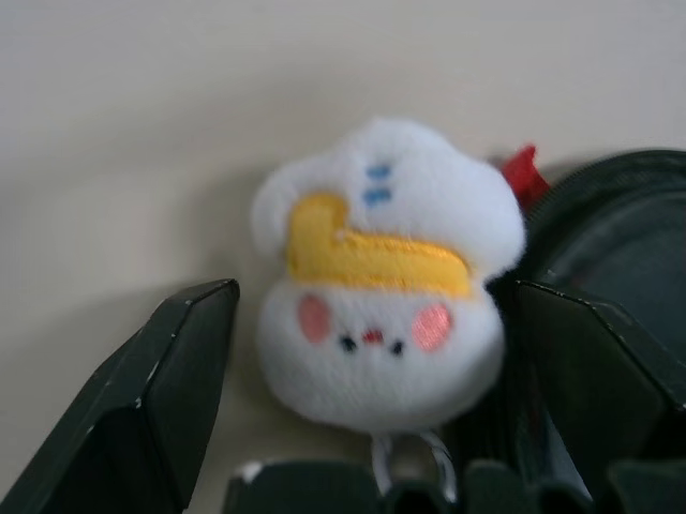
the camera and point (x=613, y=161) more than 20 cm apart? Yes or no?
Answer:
No
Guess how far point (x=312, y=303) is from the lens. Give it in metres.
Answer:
0.085 m
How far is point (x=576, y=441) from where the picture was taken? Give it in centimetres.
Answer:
7.7 cm
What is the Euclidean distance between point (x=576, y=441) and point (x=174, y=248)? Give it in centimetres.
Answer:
9.7 cm
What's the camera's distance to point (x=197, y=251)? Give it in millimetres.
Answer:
107 mm
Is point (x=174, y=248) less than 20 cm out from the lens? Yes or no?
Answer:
Yes
